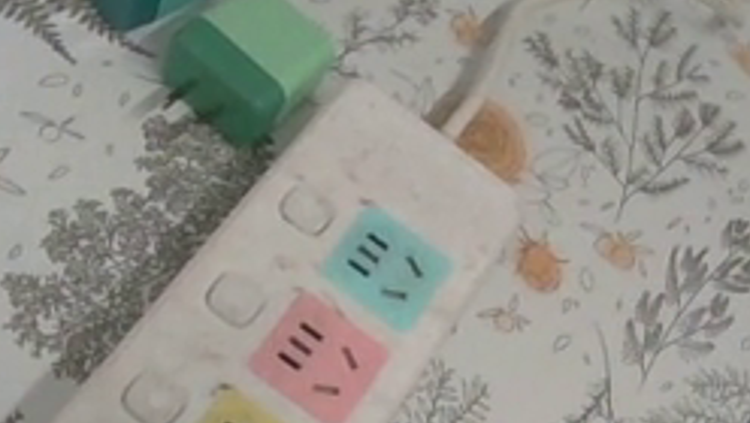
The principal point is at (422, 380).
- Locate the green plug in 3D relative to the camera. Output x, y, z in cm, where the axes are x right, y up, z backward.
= [-5.8, 10.7, -39.9]
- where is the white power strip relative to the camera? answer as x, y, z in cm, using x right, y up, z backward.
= [-4.2, 0.9, -35.8]
